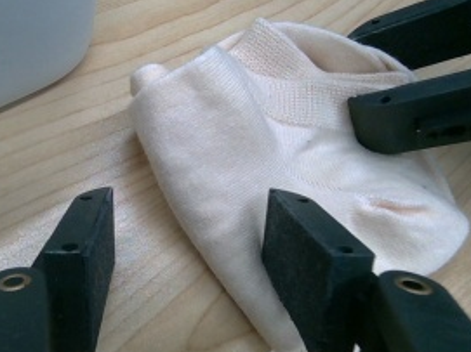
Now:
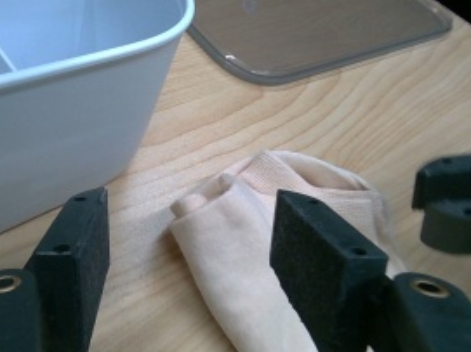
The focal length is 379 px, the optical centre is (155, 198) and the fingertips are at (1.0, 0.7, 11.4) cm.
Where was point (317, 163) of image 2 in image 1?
[328, 38]
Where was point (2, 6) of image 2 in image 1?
out of view
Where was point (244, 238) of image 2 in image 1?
[221, 121]
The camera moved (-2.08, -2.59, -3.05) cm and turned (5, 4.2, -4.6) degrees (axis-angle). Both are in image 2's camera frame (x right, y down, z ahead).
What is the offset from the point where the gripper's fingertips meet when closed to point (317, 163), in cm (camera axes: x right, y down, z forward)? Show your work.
Match in image 1: (328, 38)
Lens distortion: small
Without the rotation = (328, 38) rotated by (-5, -4.2, 4.6) degrees = (301, 92)
Parallax in y = 92 - 163 = -71 px
Pixels from centre = 92 - 198 = -106 px
Depth = (focal length × move down - pixels from centre × move ahead) / parallax = (379 × (-2.59) - (-106) × (-3.05)) / (-71) = (-981.61 - 323.3) / (-71) = -1304.91 / (-71) = 18.4 cm
Right of the camera = (x - centre x) × depth / focal length = (317 - 155) × 18.4 / 379 = 7.9 cm
Down from the camera = (y - centre y) × depth / focal length = (163 - 198) × 18.4 / 379 = -1.7 cm
From the fingertips = (right, down, depth) - fingertips = (7.9, -1.7, 18.4) - (1.0, 0.7, 11.4) = (6.9, -2.4, 7.0) cm
Between the fingers? no
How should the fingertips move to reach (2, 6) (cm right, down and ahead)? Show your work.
Match in image 1: out of view, so can't triangulate
Depth by eye ≈ 14.9 cm
Right of the camera ≈ -6.1 cm
Down from the camera ≈ -7.7 cm
From the fingertips = (right, down, depth) - fingertips = (-6.1, -7.7, 14.9) - (1.0, 0.7, 11.4) = (-7.1, -8.4, 3.5) cm
Between the fingers? no
